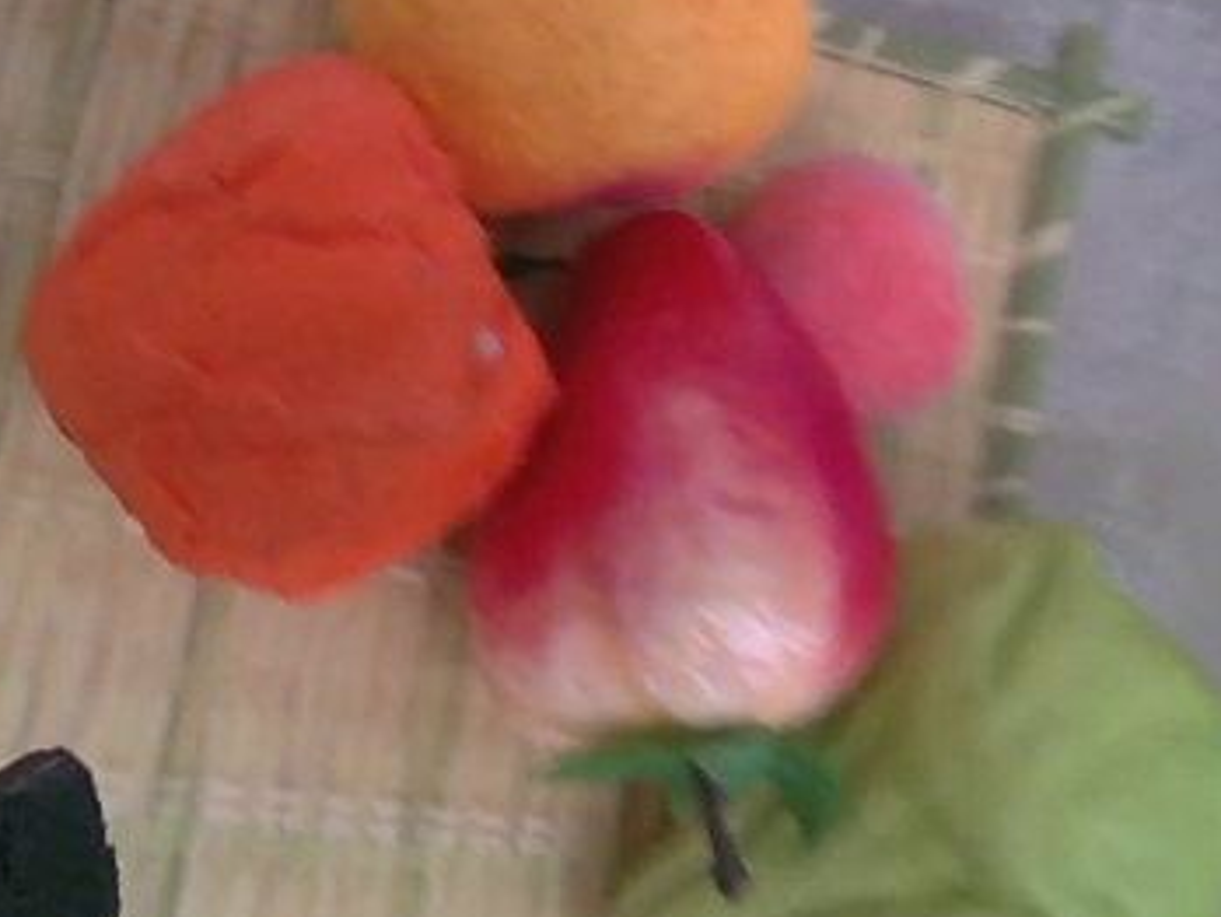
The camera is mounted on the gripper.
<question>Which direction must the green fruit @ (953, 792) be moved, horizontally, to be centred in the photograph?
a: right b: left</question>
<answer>b</answer>
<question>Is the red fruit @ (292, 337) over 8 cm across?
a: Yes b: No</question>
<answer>b</answer>
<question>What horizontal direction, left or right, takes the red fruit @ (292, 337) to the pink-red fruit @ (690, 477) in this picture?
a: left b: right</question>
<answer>b</answer>
